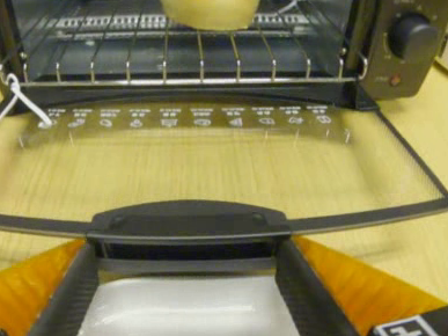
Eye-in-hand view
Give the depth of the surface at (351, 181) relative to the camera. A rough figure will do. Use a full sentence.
The surface at (351, 181) has a depth from the camera of 24 cm.
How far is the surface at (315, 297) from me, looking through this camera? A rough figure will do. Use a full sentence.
The distance from the camera to the surface at (315, 297) is 11 cm.
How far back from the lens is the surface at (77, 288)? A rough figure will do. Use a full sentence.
Measured from the camera, the surface at (77, 288) is 12 cm away.
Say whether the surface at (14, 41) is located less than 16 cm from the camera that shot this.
no
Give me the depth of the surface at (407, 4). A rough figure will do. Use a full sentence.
The distance from the camera to the surface at (407, 4) is 20 cm.
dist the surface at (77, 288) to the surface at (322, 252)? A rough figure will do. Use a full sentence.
Going straight from the surface at (77, 288) to the surface at (322, 252) covers 9 cm.
